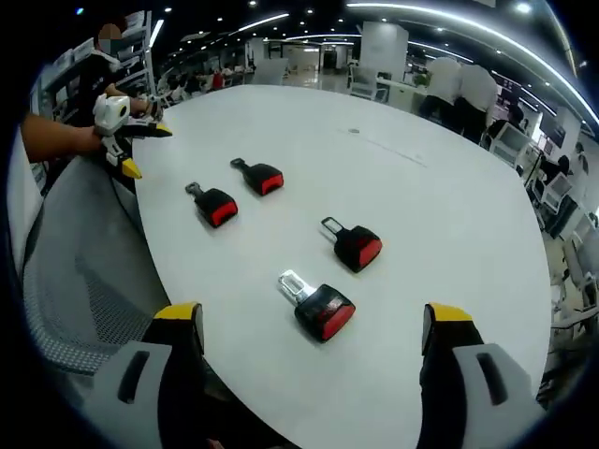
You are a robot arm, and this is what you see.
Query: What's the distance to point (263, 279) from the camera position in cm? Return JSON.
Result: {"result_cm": 24.2}
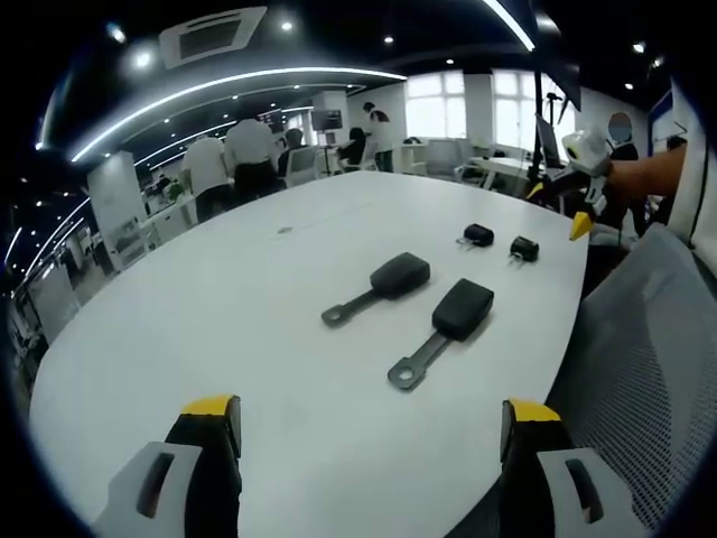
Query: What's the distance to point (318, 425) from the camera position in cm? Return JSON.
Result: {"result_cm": 17.5}
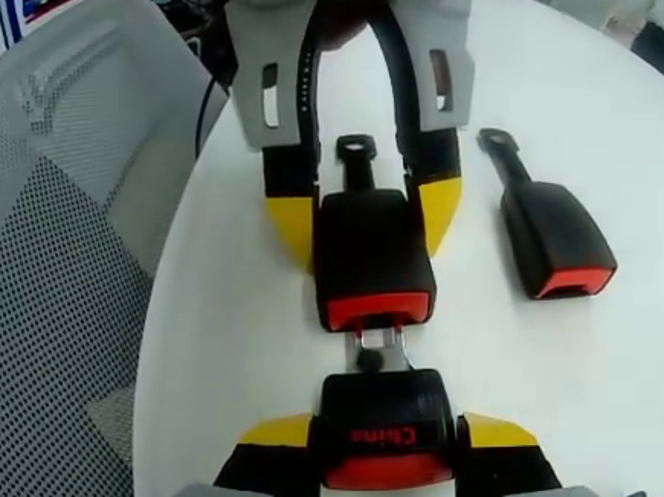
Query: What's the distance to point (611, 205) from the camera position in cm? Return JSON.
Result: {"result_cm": 19.3}
